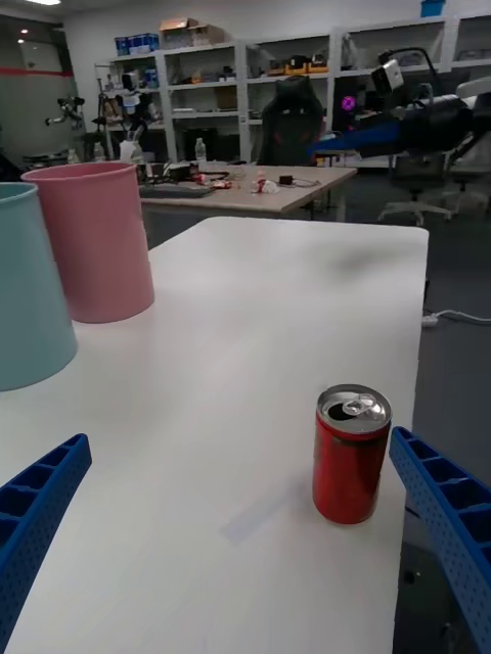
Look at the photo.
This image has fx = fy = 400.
distance the spot at x=173, y=510 to the spot at x=173, y=75 (meters): 8.07
sensor-to-spot at x=359, y=602 distance (meters): 0.27
closest to lens, the spot at x=160, y=264 or the spot at x=173, y=75: spot at x=160, y=264
more distant of the spot at x=173, y=510 / the spot at x=181, y=114: spot at x=181, y=114
viewer distance to the spot at x=228, y=49 (meters): 6.41
